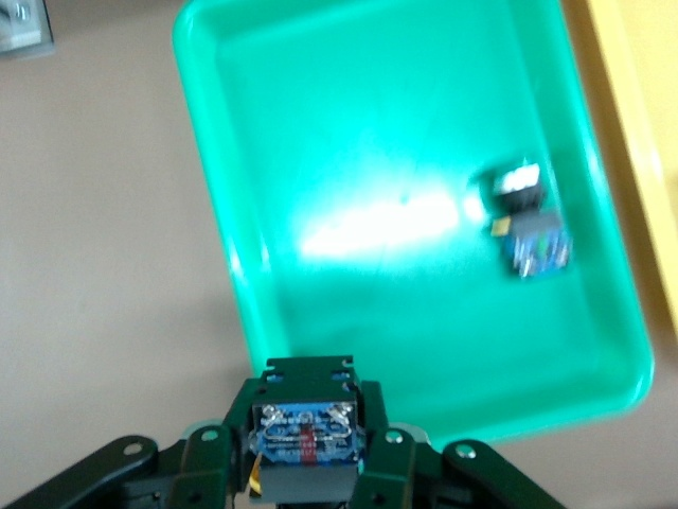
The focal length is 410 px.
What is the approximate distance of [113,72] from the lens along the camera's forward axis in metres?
0.300

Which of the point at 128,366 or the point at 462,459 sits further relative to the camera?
the point at 128,366

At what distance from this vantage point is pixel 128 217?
299 mm

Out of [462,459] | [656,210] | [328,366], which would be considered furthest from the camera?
[656,210]

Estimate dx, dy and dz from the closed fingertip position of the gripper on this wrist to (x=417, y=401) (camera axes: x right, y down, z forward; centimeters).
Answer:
(6.4, 4.3, 12.5)

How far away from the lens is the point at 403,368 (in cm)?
28.9

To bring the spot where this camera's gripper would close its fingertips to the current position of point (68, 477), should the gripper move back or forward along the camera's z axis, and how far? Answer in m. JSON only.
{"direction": "back", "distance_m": 0.065}

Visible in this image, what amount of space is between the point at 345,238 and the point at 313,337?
7.5cm

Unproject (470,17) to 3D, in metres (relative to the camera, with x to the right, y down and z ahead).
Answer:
(0.091, -0.169, 0.288)

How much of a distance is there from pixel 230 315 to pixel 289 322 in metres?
0.043

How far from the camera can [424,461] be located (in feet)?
0.365

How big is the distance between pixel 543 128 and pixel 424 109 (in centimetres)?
8.4

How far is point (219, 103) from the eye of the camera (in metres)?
0.292

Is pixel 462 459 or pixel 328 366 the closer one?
pixel 462 459

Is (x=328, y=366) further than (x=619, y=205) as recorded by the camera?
No

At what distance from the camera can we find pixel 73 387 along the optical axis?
11.84 inches

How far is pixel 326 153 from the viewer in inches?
11.52

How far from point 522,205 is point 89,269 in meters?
0.309

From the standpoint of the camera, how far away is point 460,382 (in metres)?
0.287

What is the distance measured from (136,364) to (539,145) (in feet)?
1.082

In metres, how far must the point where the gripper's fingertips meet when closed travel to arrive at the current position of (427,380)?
0.146

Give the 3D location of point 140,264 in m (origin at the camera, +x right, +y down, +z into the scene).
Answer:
(-0.147, 0.006, 0.299)

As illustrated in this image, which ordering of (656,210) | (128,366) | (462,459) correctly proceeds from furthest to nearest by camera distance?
(128,366) → (656,210) → (462,459)

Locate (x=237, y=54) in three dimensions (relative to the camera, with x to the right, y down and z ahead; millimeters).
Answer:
(-75, -146, 295)

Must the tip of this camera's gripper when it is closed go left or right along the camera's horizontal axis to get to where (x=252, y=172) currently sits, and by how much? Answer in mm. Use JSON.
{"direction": "left", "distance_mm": 53}

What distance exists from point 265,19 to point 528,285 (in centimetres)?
26.4

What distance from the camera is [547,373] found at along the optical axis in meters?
0.284
